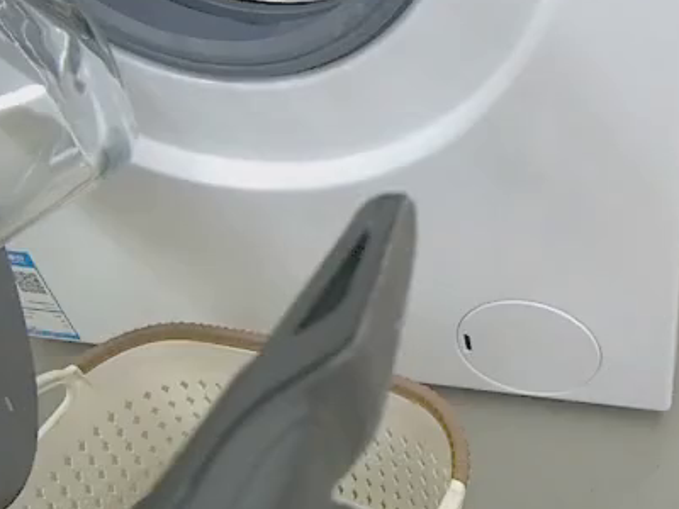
what is distance of the point at (184, 19) to the camera
Give it in cm. Roughly is fine. Number only.
Answer: 59
Could you estimate how far the point at (141, 384) is from the camera in cm? Roughly is fine. Number only.
Answer: 66
Check the photo: how much farther is the point at (559, 253) than the point at (296, 430) in cm? Roughly is fine. Number only.
Answer: 47
Can you tell how far the point at (474, 323) is from the camera in cm? Roughly is fine. Number only.
Answer: 63
